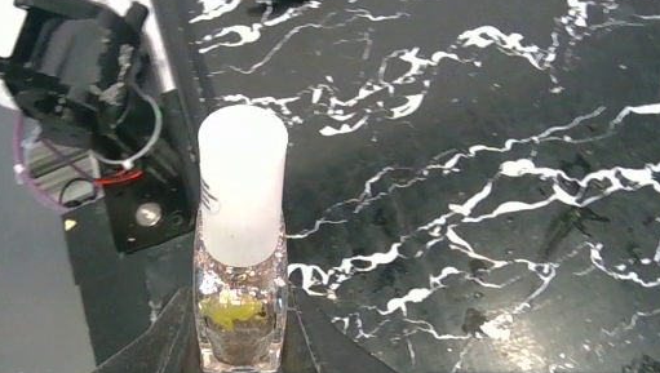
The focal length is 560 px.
The estimated depth of point (464, 355) from the camera is 0.367 metres.
The estimated depth of point (483, 355) from the camera is 0.365 metres.
The estimated depth of point (278, 34) from the camera is 0.469 metres.
The estimated depth of point (40, 61) from the camera is 0.328 metres.
The estimated depth of point (532, 112) from the camera is 0.415 metres.
The estimated depth of point (442, 251) from the camera is 0.391 metres.
The segment joining point (442, 251) and point (483, 355) has a length of 0.072 metres.
